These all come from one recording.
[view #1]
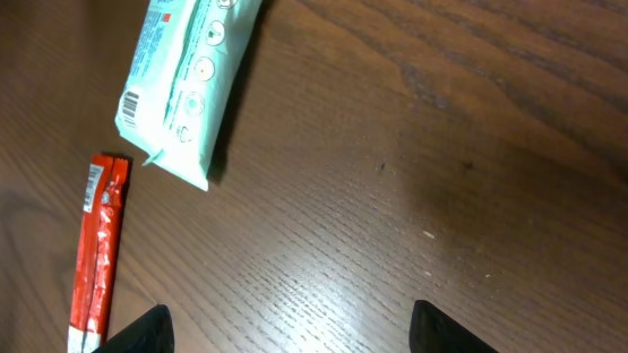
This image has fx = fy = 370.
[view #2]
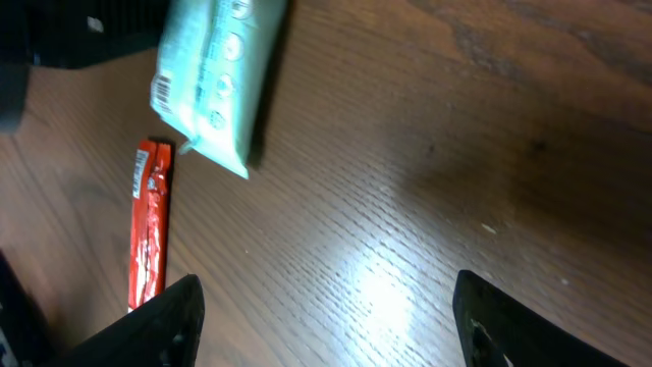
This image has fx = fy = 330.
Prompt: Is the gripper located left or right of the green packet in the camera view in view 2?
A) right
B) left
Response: A

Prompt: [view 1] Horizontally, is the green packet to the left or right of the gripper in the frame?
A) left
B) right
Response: A

